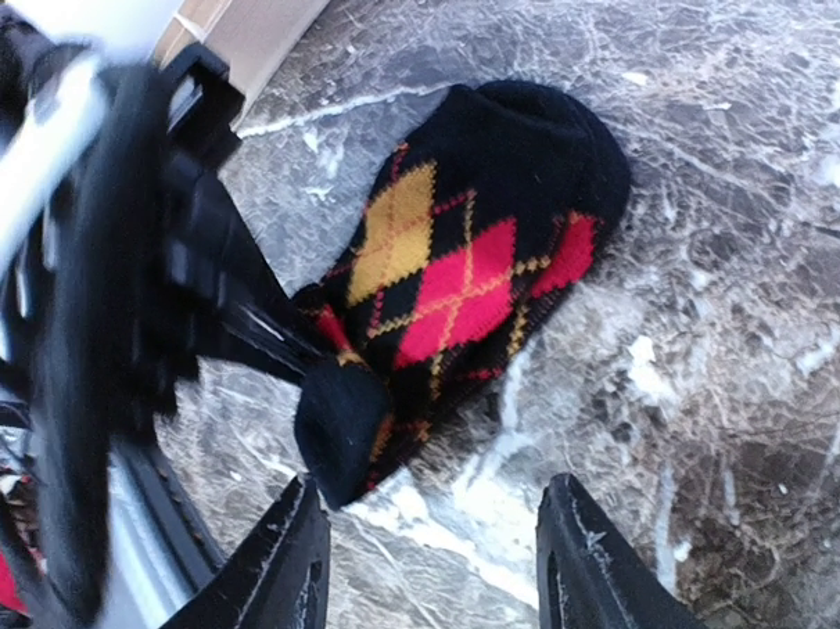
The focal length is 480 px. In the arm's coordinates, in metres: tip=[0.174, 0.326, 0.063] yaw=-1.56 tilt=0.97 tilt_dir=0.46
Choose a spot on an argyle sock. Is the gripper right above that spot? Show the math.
Argyle sock: pixel (496, 201)
Where the gripper would land: (543, 479)
Offset right in the picture ~ -0.005 m
Offset up in the picture ~ 0.081 m
Picture right, in the arm's axes = (cos(yaw), sin(yaw)) = (cos(-1.56), sin(-1.56)) = (0.011, -1.000)
Picture up, in the arm's axes = (-sin(yaw), cos(yaw)) = (1.000, 0.011)
Move = offset right * picture right + offset up * picture up = -0.005 * (0.011, -1.000) + 0.081 * (1.000, 0.011) = (0.081, 0.006) m
Goal = tip + move = (0.174, 0.326) + (0.081, 0.006) = (0.255, 0.332) m
Length of the move = sqrt(0.081**2 + 0.006**2) = 0.081 m
Lined up (within 0.02 m)? 0.081 >= 0.02, so no
